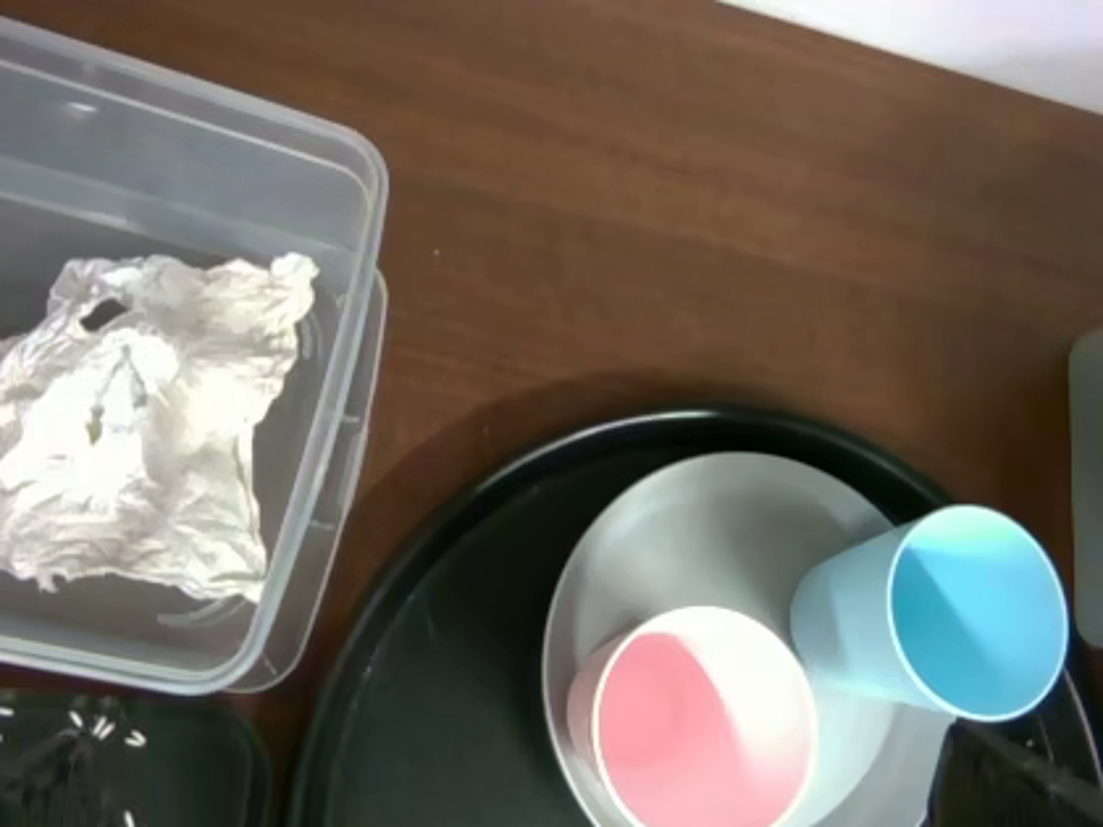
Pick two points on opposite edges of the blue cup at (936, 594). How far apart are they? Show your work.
True size ≈ 7.7 cm
Edges: (912, 705), (956, 505)
Size in the image = √((956 - 912)² + (705 - 505)²) = 205 px
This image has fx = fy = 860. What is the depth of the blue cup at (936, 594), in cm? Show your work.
Distance from the camera = focal length × true size / size in the image = 860 × 7.7 / 205 = 32.3 cm
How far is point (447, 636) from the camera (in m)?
0.351
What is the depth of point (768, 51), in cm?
46.2
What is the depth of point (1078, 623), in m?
0.420
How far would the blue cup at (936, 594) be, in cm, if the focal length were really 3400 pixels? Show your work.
Distance from the camera = focal length × true size / size in the image = 3400 × 7.7 / 205 = 127.7 cm
